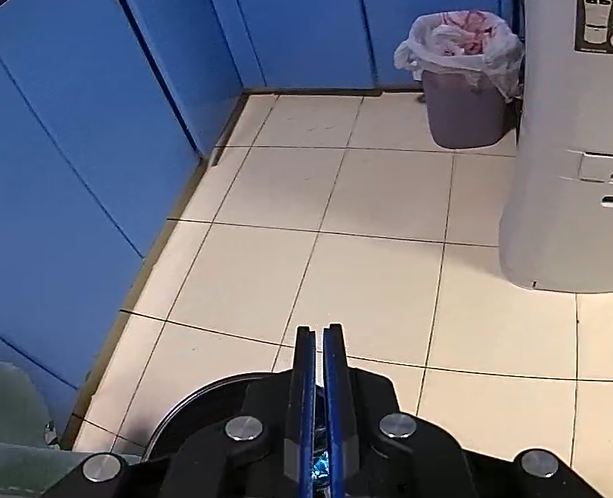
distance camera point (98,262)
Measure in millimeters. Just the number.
944
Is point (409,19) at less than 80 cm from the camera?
no
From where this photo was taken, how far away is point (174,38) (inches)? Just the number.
41.8
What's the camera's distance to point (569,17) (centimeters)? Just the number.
40.9
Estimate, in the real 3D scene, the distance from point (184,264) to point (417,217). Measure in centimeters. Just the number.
57.8
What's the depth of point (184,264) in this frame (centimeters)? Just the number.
111.0
